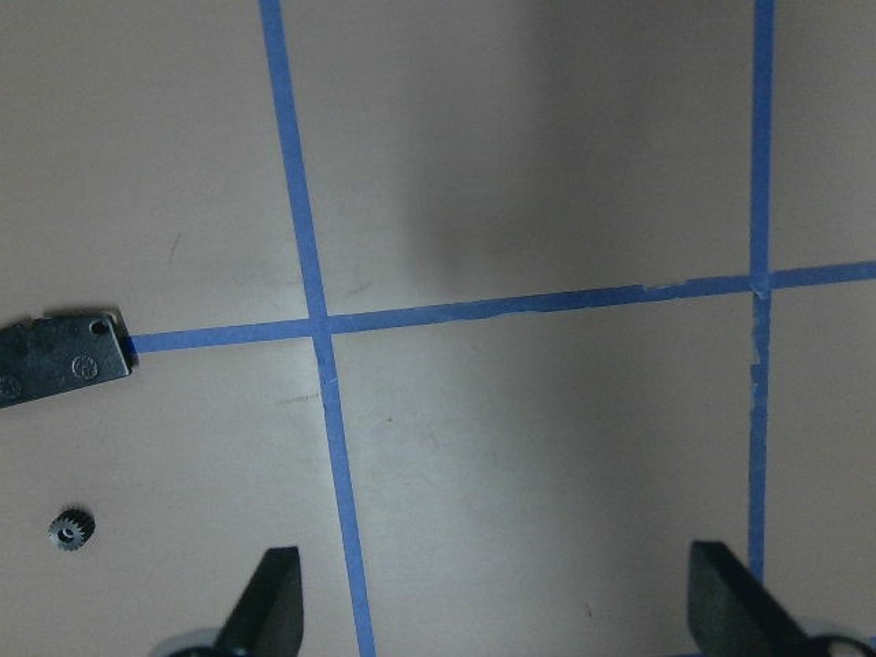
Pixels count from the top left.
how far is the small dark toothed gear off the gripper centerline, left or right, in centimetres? 22.7 to the left
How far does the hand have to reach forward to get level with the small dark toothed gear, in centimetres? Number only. 19.4
